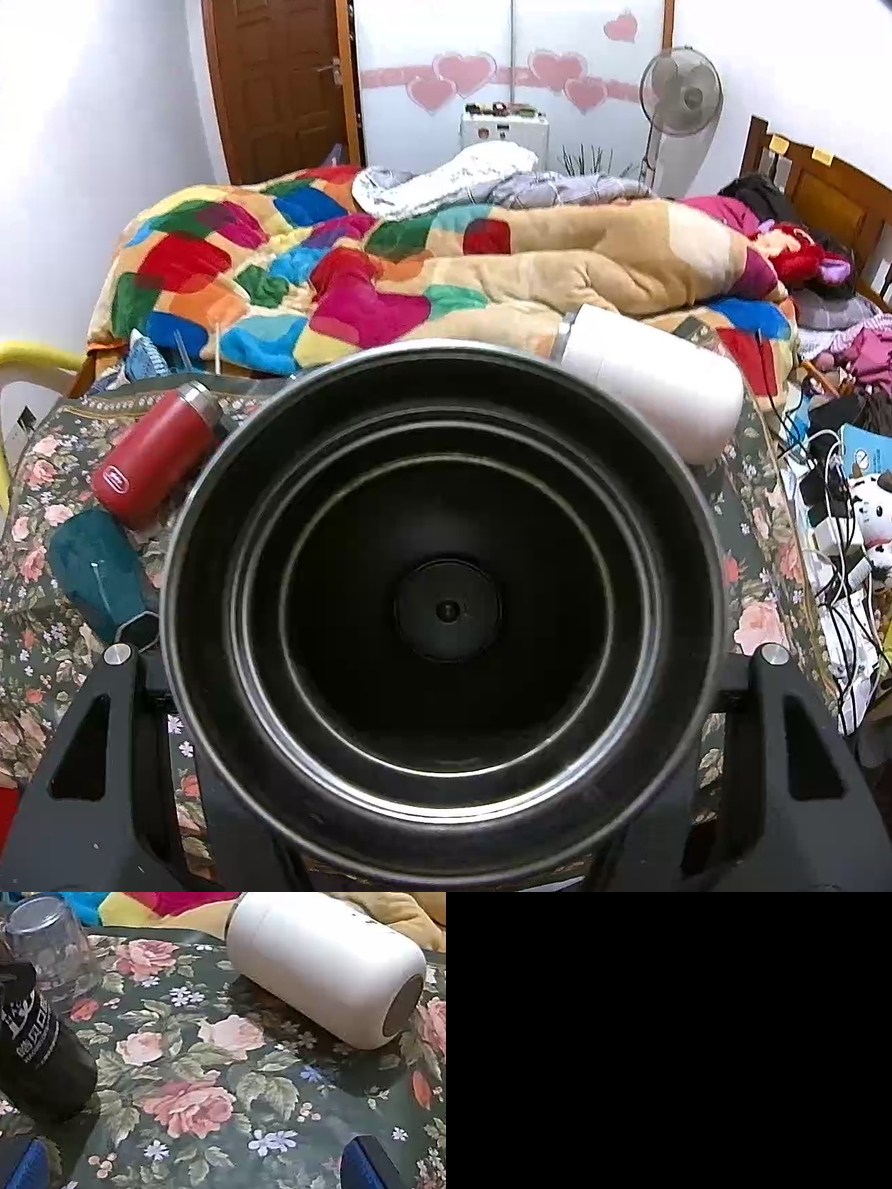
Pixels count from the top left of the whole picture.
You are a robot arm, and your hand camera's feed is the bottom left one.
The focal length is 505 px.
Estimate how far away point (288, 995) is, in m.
0.353
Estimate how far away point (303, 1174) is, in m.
0.287
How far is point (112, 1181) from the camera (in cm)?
30.0
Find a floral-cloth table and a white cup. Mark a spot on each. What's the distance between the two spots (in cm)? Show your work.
Floral-cloth table: pixel (246, 1155), depth ≈ 30.3 cm
White cup: pixel (328, 961), depth ≈ 31.4 cm
Offset across the image ≈ 13.3 cm
Depth offset = 31.4 - 30.3 = 1.1 cm
Distance = √(offset across the image² + depth offset²) = √(13.3² + 1.1²) = 13.3 cm
